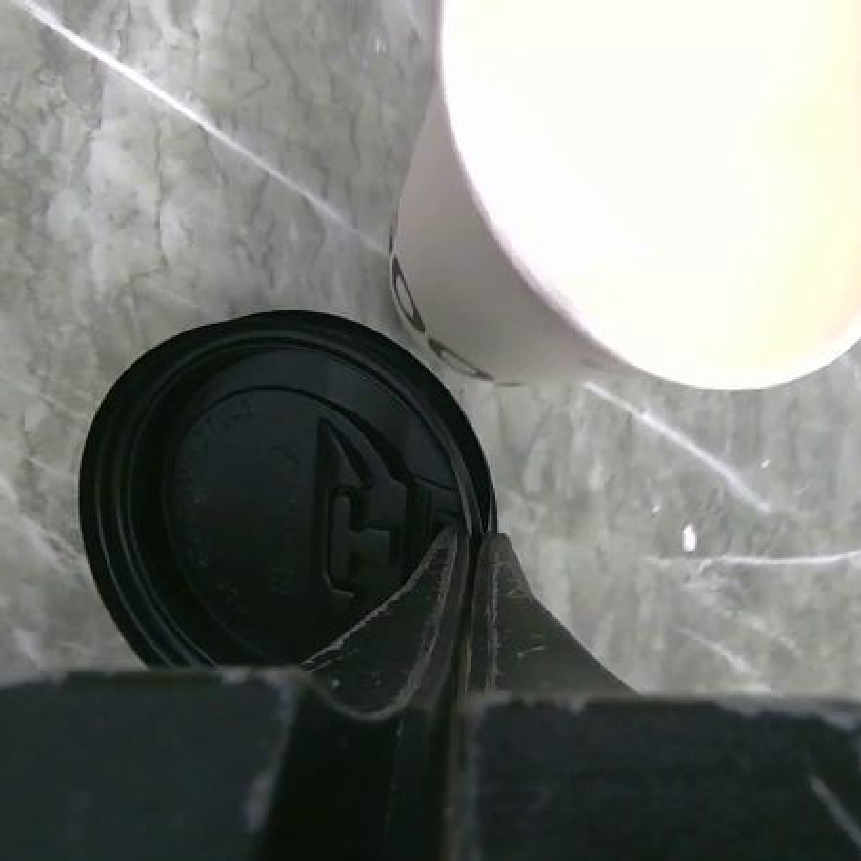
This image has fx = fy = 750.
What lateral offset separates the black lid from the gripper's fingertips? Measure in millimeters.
Left: 48 millimetres.
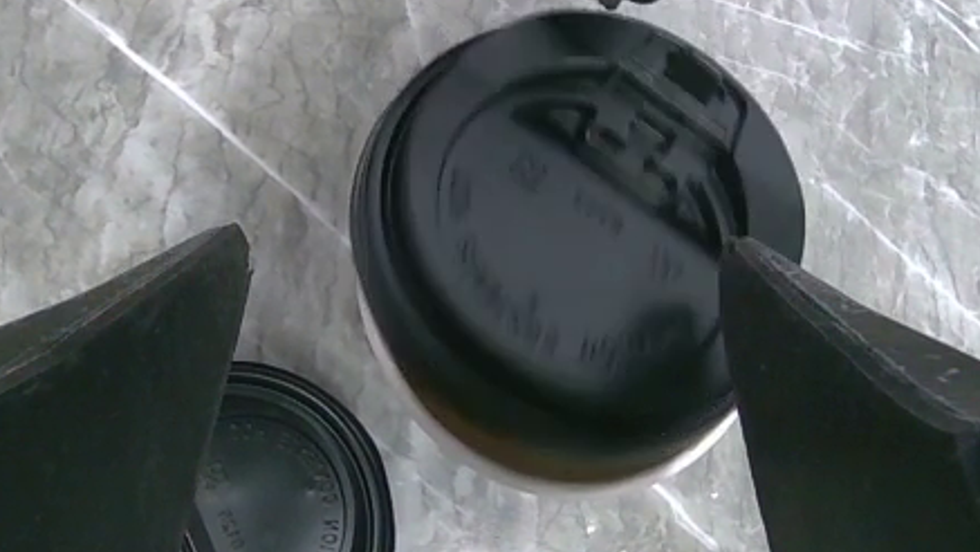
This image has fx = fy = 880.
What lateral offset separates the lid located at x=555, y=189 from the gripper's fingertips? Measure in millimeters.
Right: 13 millimetres.
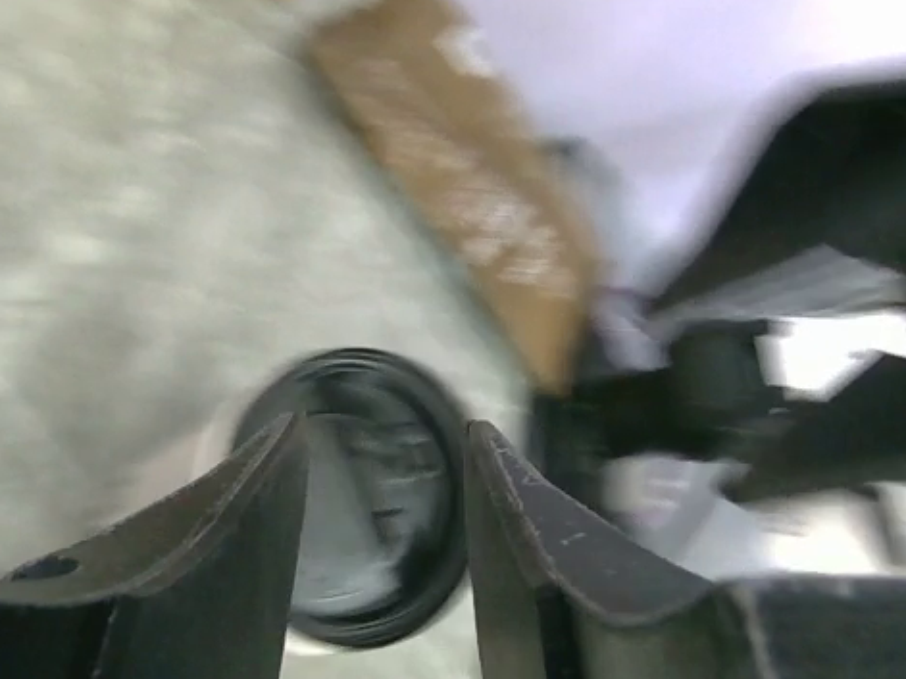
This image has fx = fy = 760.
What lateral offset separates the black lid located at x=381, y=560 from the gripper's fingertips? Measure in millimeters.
Left: 5 millimetres.
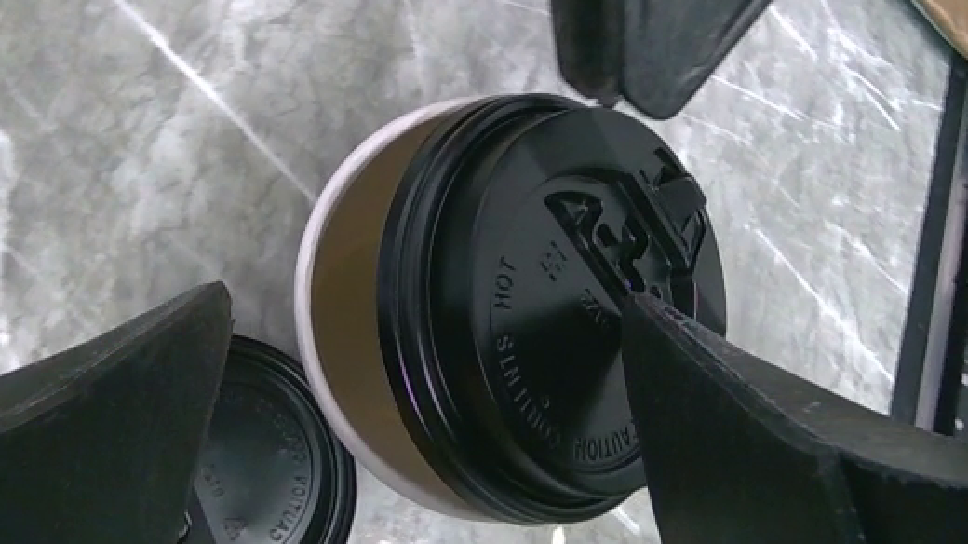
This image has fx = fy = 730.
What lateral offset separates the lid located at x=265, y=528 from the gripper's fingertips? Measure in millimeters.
Left: 52 millimetres.
